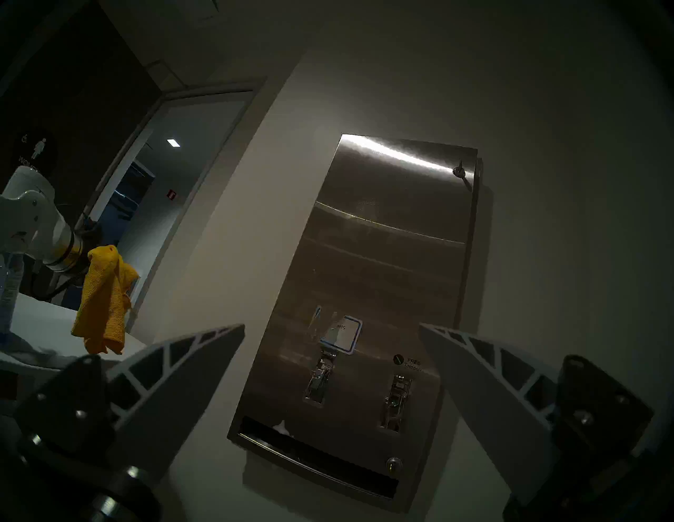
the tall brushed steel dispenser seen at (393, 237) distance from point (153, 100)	2028 mm
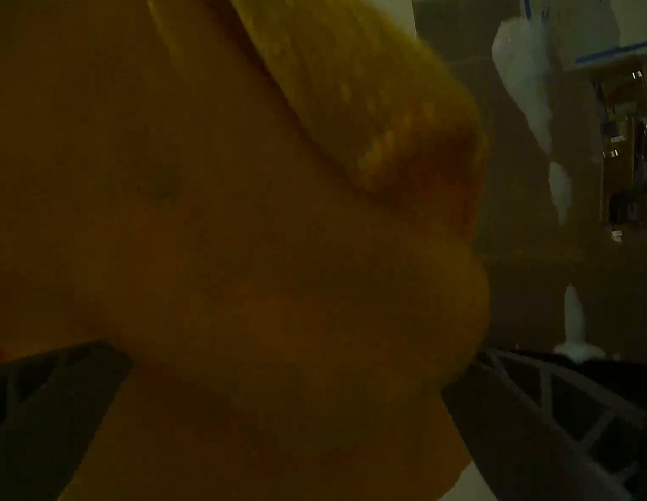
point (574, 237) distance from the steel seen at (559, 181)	32 mm
